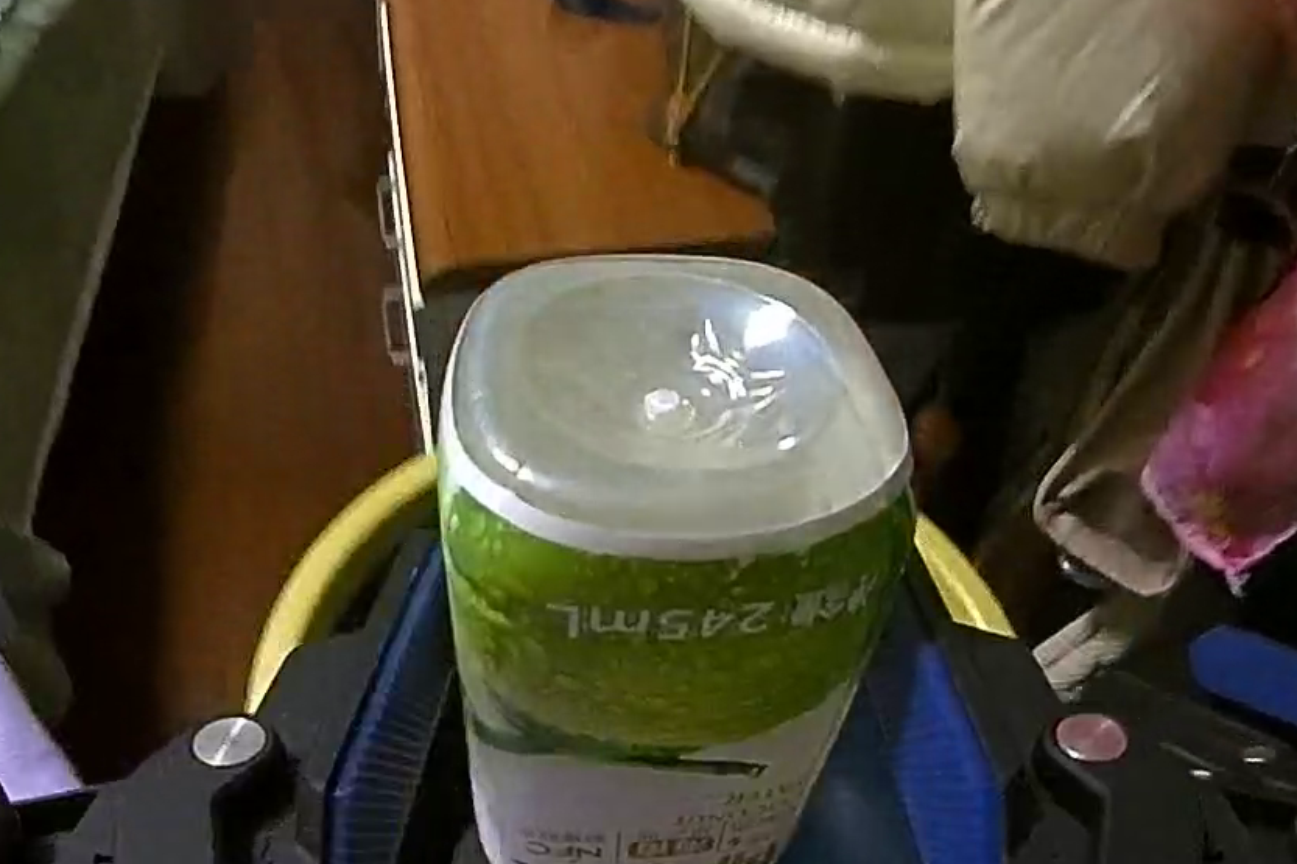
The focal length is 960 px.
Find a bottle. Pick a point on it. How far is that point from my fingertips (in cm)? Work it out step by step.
Where the fingertips would meet: at (640, 573), depth ≈ 13.1 cm
Bottle: at (673, 453), depth ≈ 9.3 cm
Forward = object depth - fingertip depth = 9.3 - 13.1 = -3.8 cm
Right of the fingertips ≈ 0.3 cm
Down from the fingertips ≈ -2.2 cm
Total distance = sqrt(forward^2 + right^2 + down^2) = sqrt((-3.8)^2 + 0.3^2 + (-2.2)^2) = 4.4 cm
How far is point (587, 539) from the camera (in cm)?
8.4
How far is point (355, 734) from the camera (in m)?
0.08
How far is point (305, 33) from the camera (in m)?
2.23
